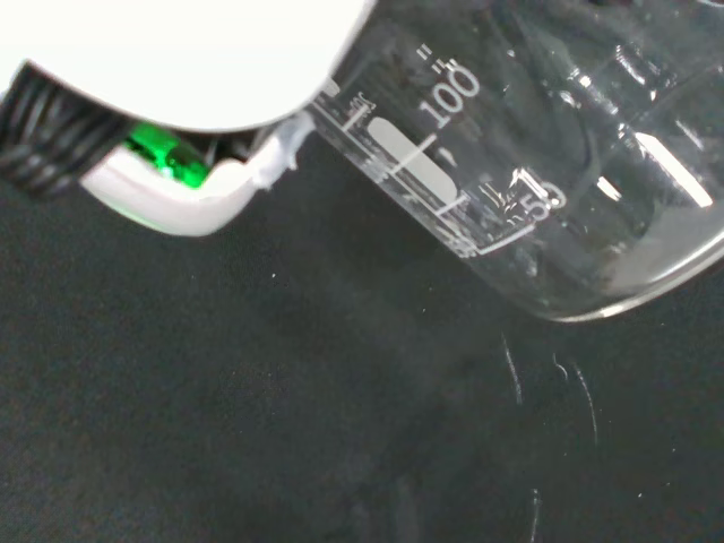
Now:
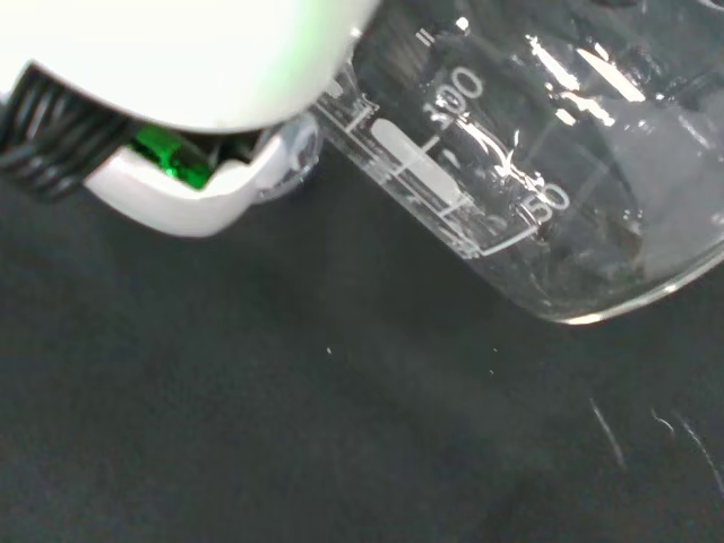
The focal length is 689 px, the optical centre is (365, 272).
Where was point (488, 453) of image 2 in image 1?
[407, 381]
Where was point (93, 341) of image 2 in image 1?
[8, 233]
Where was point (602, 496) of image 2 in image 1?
[498, 425]
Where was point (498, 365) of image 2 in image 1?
[429, 302]
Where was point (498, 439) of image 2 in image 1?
[418, 370]
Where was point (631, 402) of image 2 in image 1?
[537, 345]
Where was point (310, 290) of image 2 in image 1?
[256, 205]
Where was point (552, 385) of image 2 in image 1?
[473, 324]
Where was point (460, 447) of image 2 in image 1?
[384, 375]
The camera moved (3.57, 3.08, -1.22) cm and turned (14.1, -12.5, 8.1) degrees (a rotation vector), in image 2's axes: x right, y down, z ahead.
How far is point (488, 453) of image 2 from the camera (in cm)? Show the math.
In image 1: (407, 381)
Lens distortion: small
Corrected for the turn = (407, 381) rotated by (-14.1, 12.5, -8.1) degrees = (602, 555)
Shift in x = 602 − 488 = 114 px
Pixels from centre = 602 − 365 = 237 px
Depth = (focal length × move right − pixels from centre × move ahead) ÷ shift = (689 × 3.57 − 237 × (-1.22)) ÷ 114 = (2459.73 − (-289.14)) ÷ 114 = 2748.87 ÷ 114 = 24.1 cm
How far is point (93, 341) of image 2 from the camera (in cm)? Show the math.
In image 1: (8, 233)
Lens distortion: small
Corrected for the turn = (8, 233) rotated by (-14.1, 12.5, -8.1) degrees = (186, 438)
Shift in y = 438 − 341 = 97 px
Pixels from centre = 438 − 272 = 166 px
Depth = (focal length × move down − pixels from centre × move ahead) ÷ shift = (689 × 3.08 − 166 × (-1.22)) ÷ 97 = (2122.12 − (-202.52)) ÷ 97 = 2324.64 ÷ 97 = 24.0 cm
